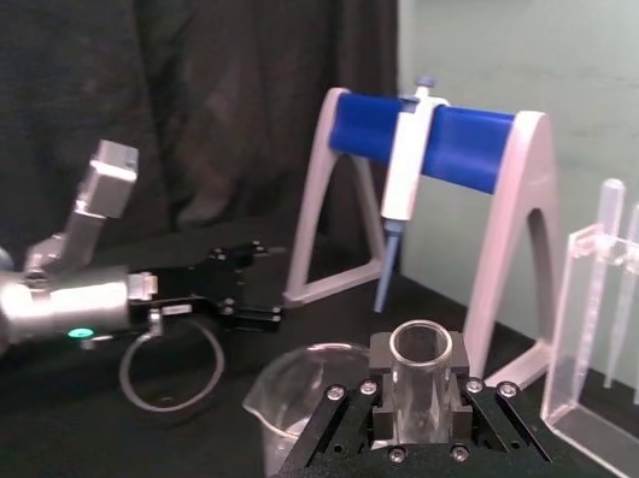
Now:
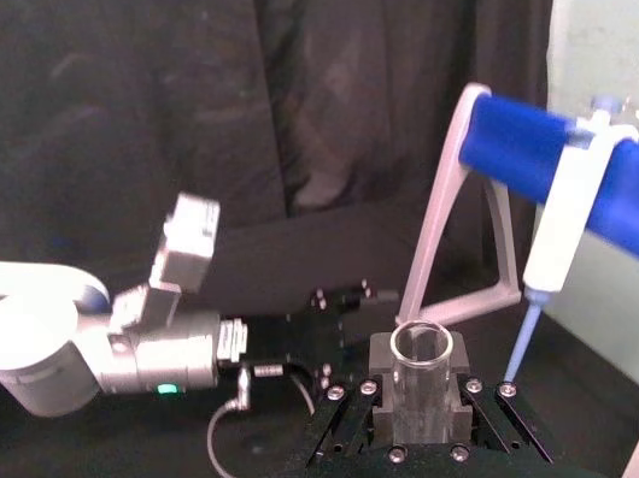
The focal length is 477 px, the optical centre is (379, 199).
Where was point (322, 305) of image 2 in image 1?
[221, 257]
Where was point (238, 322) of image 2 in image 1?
[146, 273]
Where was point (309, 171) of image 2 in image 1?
[193, 188]
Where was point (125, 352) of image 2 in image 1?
[41, 295]
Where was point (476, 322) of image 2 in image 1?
[355, 291]
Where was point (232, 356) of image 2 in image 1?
[144, 296]
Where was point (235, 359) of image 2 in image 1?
[147, 298]
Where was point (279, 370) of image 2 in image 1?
[187, 308]
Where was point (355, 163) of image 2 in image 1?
[237, 179]
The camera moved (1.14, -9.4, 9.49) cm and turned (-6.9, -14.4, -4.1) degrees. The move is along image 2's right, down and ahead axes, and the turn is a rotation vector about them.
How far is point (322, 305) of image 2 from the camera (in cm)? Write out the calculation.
Match in image 1: (221, 257)
Lens distortion: small
With the camera's turn undone = (221, 257) rotated by (6.9, 14.4, 4.1) degrees = (345, 191)
Shift in y = 191 - 305 = -114 px
Pixels from centre = 191 - 199 = -8 px
Depth = (focal length × move down - pixels from centre × move ahead) / shift = (477 × (-9.4) - (-8) × 9.49) / (-114) = (-4483.8 - (-75.92)) / (-114) = -4407.88 / (-114) = 38.7 cm
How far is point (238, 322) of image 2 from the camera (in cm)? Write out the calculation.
Match in image 1: (146, 273)
Lens distortion: small
With the camera's turn undone = (146, 273) rotated by (6.9, 14.4, 4.1) degrees = (280, 200)
Shift in y = 200 - 322 = -122 px
Pixels from centre = 200 - 199 = 1 px
Depth = (focal length × move down - pixels from centre × move ahead) / shift = (477 × (-9.4) - 1 × 9.49) / (-122) = (-4483.8 - 9.49) / (-122) = -4493.29 / (-122) = 36.8 cm
